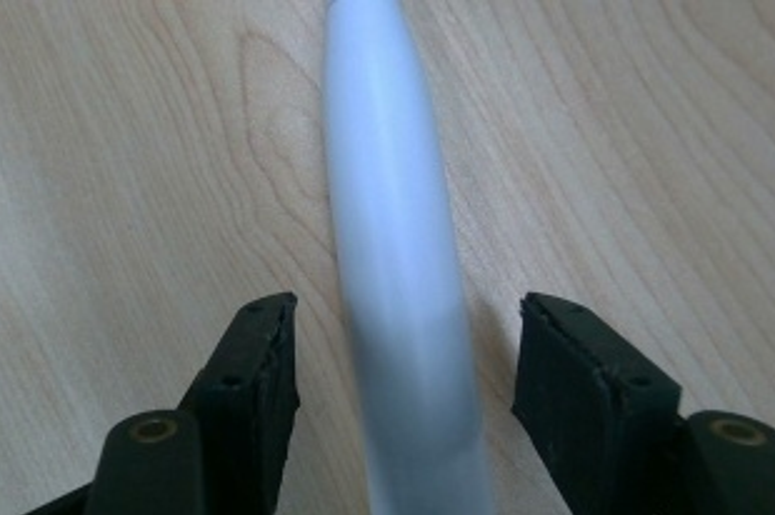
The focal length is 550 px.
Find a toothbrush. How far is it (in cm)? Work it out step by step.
Pixel: (401, 281)
Edges: (349, 309), (461, 293)
Span in the image = √((461 − 349)² + (309 − 293)²) = 113 px
Real span ≈ 2.4 cm
Distance from the camera = focal length × real span / span in the image = 550 × 2.4 / 113 = 11.7 cm
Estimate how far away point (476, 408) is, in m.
0.096
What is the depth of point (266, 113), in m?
0.129
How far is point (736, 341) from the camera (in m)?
0.123
